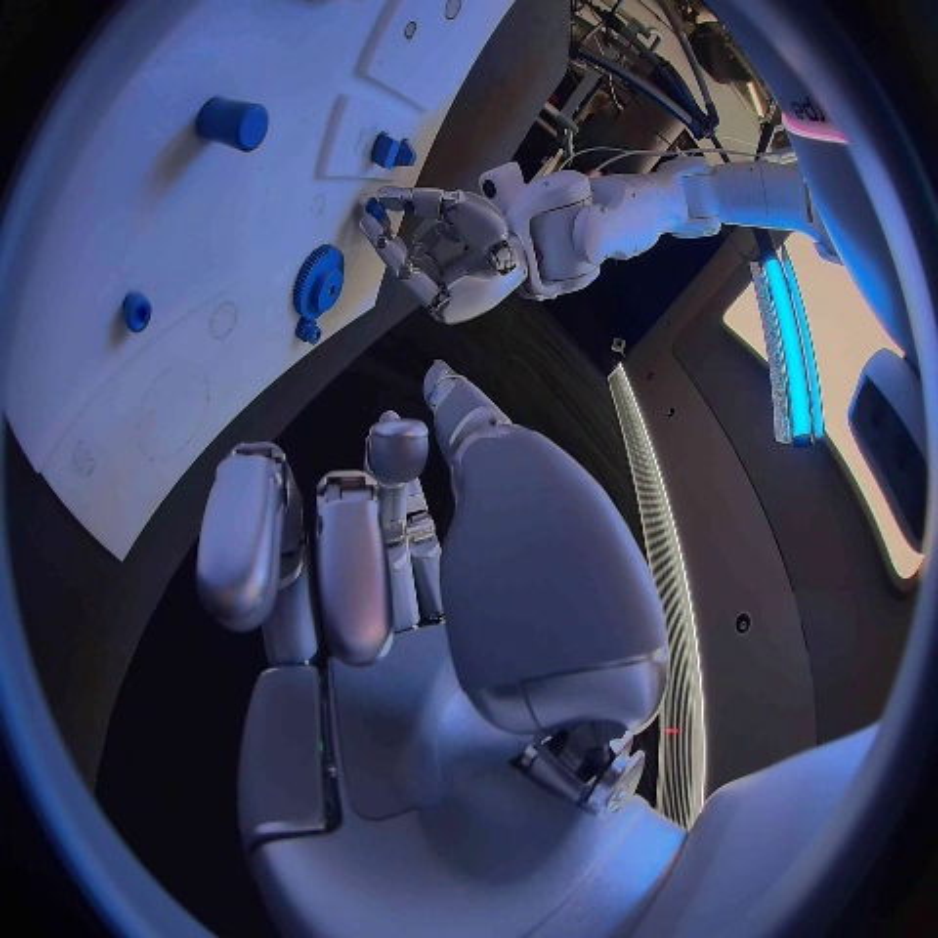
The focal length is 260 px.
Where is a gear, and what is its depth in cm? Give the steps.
Pixel: (317, 284)
Opposite edges: (299, 316), (337, 252)
Apparent size = √((337 − 299)² + (316 − 252)²) = 74 px
Real size ≈ 5.8 cm
Distance = focal length × real size / apparent size = 260 × 5.8 / 74 = 20.4 cm
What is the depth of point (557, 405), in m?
1.591
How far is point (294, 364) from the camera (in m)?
0.252
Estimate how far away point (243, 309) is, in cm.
13.9
